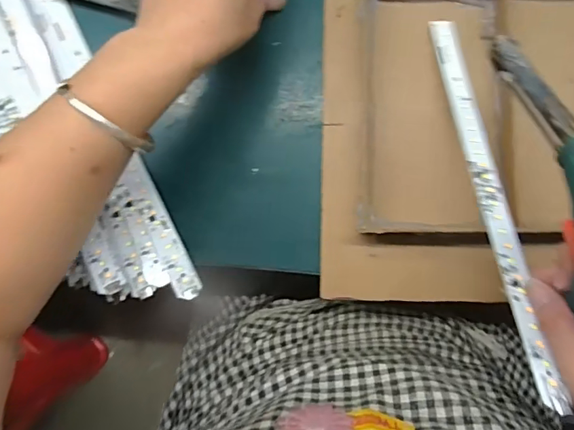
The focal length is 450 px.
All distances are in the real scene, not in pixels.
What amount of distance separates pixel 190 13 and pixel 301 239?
0.184 meters

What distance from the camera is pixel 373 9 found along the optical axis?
0.351 metres

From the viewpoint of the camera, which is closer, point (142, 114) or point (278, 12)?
point (142, 114)

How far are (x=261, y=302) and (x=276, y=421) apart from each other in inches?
8.67

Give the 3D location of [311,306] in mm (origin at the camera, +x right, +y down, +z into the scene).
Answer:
(28, 84, 443)

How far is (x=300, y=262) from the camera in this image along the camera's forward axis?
368 mm

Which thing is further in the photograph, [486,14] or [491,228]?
[486,14]

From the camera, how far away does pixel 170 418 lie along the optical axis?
18.27 inches

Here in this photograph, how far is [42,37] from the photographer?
1.341 ft

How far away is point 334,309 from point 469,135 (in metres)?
0.207

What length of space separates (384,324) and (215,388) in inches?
6.04

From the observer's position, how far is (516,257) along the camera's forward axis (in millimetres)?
270

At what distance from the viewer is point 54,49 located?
0.406 meters

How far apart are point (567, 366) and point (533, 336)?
0.88 inches

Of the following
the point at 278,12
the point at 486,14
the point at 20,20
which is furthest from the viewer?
the point at 20,20

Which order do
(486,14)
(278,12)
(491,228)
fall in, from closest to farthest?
(491,228), (486,14), (278,12)

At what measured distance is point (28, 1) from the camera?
1.354 ft

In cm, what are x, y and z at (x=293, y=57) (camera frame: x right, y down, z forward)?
(0.7, -13.4, 37.2)

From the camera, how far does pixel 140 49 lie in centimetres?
29.5

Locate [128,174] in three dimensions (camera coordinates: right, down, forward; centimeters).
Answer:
(-12.0, -3.5, 38.4)

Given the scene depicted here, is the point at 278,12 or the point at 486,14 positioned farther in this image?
the point at 278,12

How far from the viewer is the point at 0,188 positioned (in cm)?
27.5

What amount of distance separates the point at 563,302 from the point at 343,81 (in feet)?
0.750
